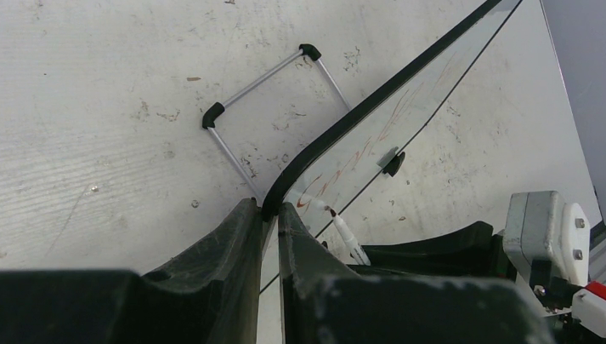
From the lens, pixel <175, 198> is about 297 mm away.
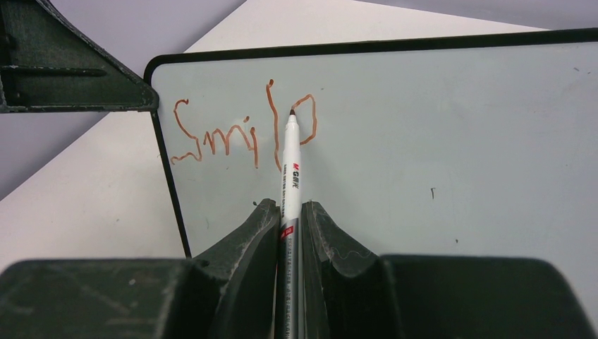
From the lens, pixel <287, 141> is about 162 mm away.
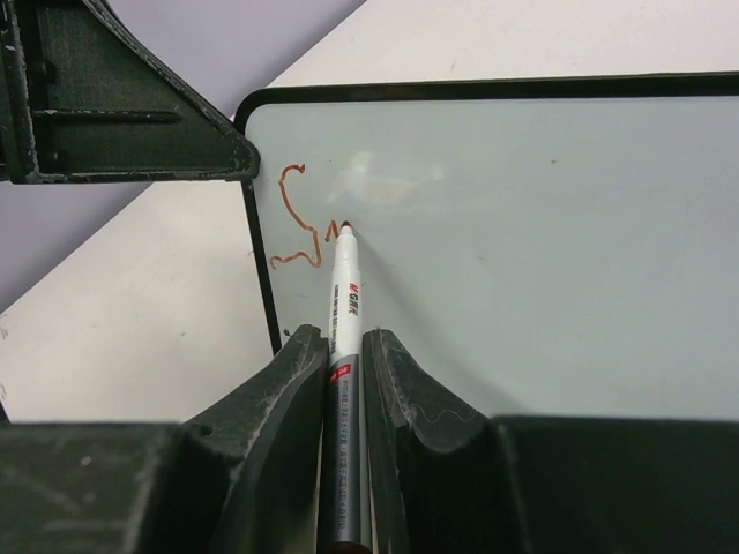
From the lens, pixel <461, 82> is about 158 mm away.
